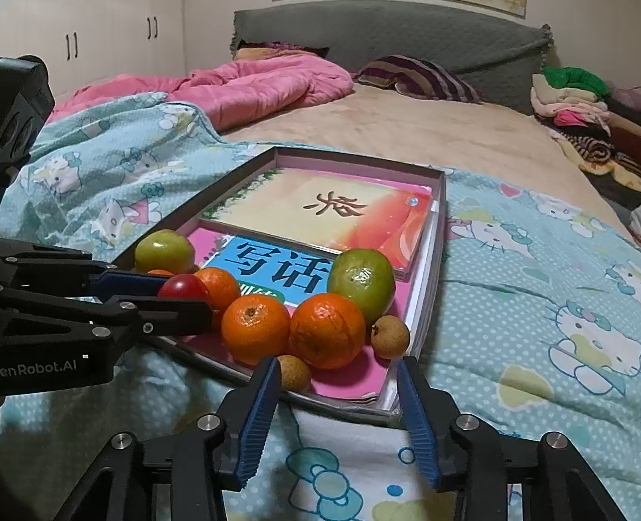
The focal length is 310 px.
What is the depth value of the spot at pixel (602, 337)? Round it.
16 cm

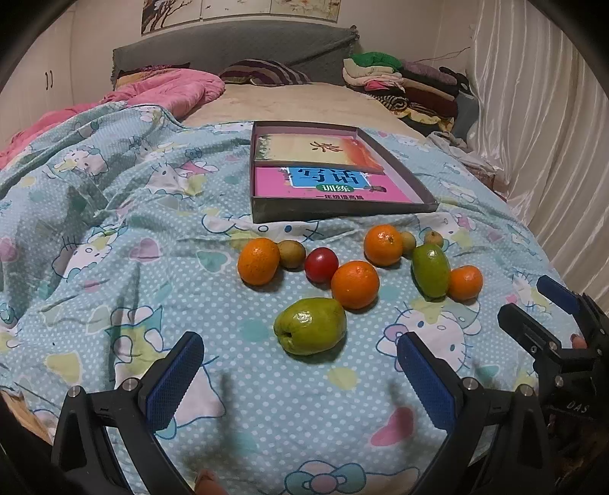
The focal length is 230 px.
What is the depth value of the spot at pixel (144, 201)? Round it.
23 cm

